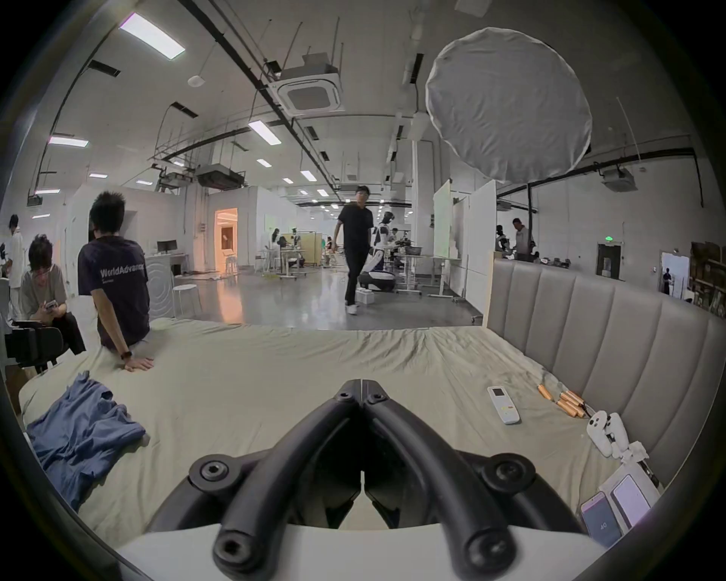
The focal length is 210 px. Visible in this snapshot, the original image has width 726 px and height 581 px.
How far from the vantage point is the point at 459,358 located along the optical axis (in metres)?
0.703

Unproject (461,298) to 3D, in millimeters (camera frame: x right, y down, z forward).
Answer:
(1669, 129, 3423)

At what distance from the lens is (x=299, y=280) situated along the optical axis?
5.196 metres

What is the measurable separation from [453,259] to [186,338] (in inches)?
146.61

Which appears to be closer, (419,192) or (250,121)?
(250,121)

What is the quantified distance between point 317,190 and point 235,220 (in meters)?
3.130

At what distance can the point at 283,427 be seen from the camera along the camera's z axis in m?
0.391

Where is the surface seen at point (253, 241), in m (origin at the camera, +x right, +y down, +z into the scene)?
(-3.661, -1.646, 6.411)

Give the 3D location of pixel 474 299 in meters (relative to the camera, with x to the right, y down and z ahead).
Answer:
(1.640, 0.134, 2.902)

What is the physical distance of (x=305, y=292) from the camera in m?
4.070

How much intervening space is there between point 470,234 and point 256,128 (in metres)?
4.632

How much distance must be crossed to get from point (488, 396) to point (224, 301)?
3.989m

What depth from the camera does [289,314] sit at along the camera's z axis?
110.55 inches

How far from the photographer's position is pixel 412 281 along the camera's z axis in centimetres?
470.7

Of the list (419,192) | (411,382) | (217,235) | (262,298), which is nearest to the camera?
(411,382)

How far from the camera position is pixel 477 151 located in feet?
2.852

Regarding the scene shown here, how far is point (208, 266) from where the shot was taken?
20.841 ft

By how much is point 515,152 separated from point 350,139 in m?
6.835

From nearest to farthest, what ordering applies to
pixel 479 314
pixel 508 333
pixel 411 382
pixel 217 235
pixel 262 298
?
pixel 411 382, pixel 508 333, pixel 479 314, pixel 262 298, pixel 217 235

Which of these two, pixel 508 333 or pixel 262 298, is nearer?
pixel 508 333

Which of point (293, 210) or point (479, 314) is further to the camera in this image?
point (293, 210)

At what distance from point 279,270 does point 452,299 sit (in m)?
4.934

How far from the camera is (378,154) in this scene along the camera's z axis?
21.016ft
